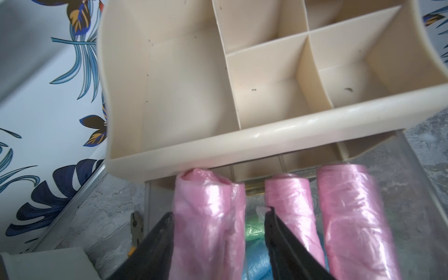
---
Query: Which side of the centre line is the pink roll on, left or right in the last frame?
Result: Right
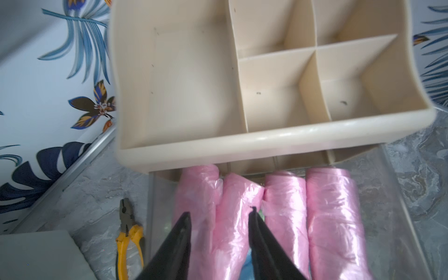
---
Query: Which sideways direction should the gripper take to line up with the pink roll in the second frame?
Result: Right
